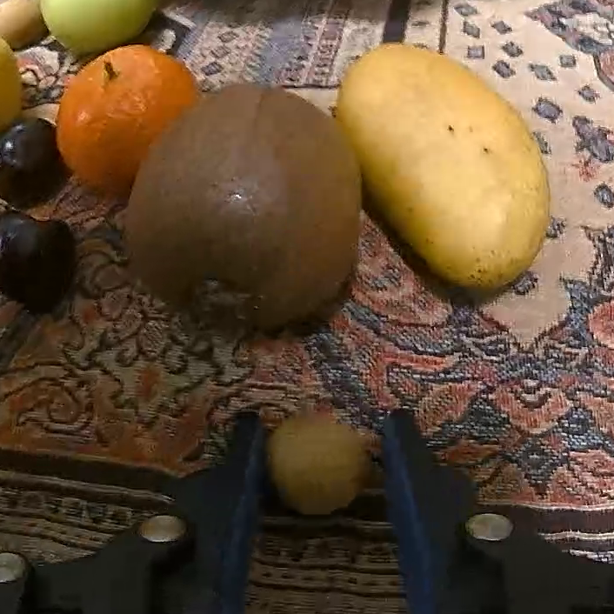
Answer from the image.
How far back from the lens is the kiwi at pixel (x=244, y=199)? (in centimetres)
10.5
Exceeds 10cm in width: the kiwi at pixel (x=244, y=199)? Yes or no?
No.
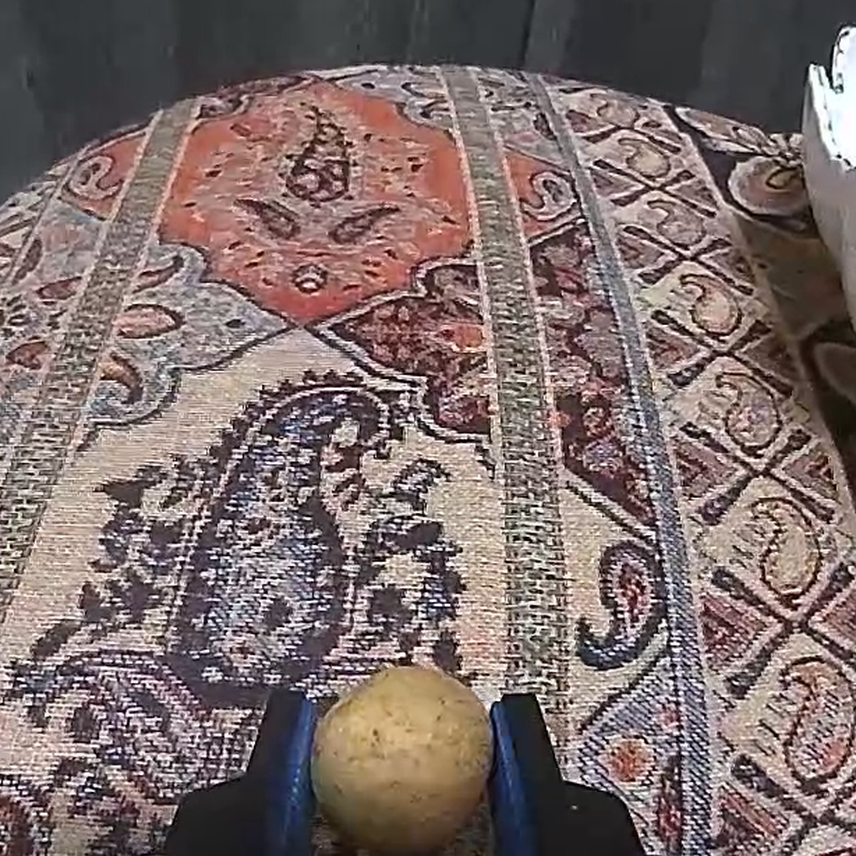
How far back from the lens is the small tan fruit at pixel (x=399, y=752)? (in centimetres)
10.3
Exceeds 1cm in width: the small tan fruit at pixel (x=399, y=752)? Yes or no?
Yes.
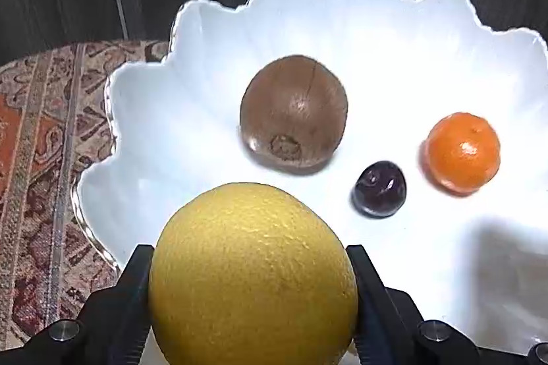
How far back from the lens is the white scalloped bowl? (in centimetres)
18.7
Exceeds 9cm in width: the small brown fruit at pixel (x=295, y=105)? Yes or no?
No.
